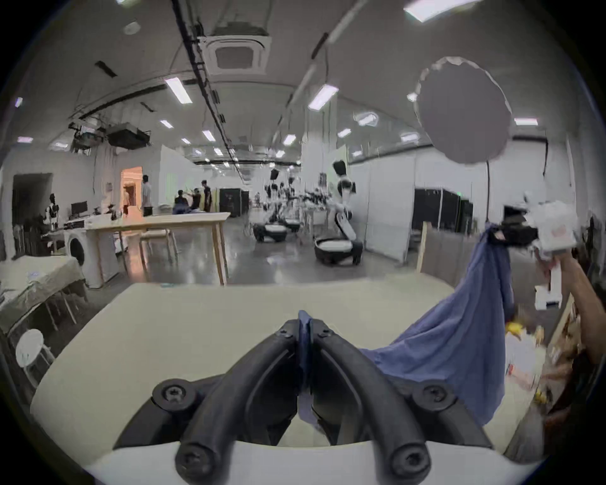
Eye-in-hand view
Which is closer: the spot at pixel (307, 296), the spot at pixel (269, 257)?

the spot at pixel (307, 296)

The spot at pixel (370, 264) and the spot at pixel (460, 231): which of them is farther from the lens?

the spot at pixel (460, 231)

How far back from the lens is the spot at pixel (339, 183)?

2.38 metres

